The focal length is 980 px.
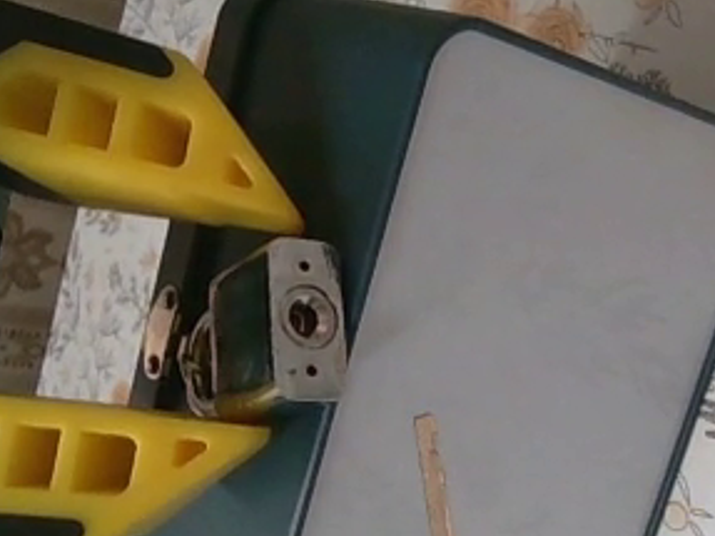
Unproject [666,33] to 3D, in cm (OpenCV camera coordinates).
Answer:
(9.2, -7.0, 28.5)

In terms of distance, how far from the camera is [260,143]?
0.22 meters

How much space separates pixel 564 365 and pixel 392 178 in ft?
0.22

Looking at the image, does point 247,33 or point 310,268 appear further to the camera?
point 247,33

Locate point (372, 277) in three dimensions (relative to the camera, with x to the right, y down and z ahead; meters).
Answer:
(0.003, 0.002, 0.181)

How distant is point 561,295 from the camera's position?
0.694ft

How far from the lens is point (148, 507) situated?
179mm

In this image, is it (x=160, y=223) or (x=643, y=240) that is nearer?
(x=643, y=240)

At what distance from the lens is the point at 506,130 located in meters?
0.19

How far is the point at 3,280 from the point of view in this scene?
0.74 meters

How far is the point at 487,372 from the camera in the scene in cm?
20.4

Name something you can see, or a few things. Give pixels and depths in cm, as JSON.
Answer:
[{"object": "padlock", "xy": [272, 332], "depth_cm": 17.4}]

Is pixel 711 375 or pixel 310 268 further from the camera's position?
pixel 711 375

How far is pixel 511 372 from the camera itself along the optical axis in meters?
0.21

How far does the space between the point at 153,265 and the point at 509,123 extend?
0.40 metres

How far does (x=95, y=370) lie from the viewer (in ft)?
2.02

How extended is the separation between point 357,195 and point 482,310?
36mm
